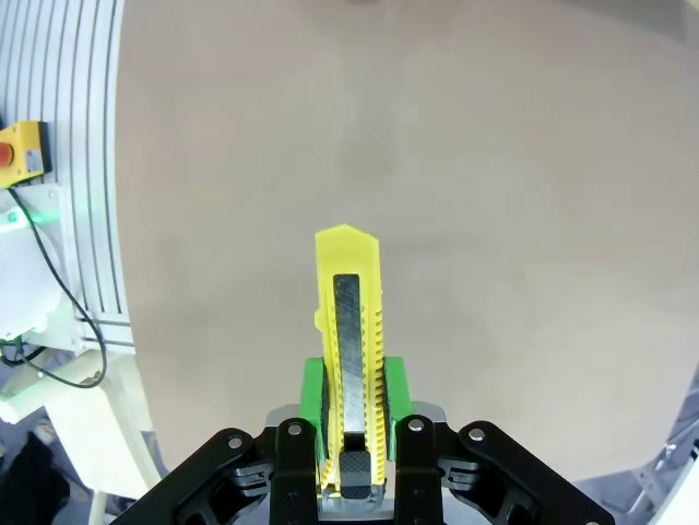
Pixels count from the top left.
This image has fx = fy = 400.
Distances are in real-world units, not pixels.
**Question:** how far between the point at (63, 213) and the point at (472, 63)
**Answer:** 49.3 cm

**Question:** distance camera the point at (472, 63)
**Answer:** 25.3 cm

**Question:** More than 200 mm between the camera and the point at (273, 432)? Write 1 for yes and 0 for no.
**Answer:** 0

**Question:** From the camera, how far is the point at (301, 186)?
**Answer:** 28.2 cm

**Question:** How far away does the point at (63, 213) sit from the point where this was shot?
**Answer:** 41.5 cm

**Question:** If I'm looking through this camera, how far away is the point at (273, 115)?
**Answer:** 26.8 cm

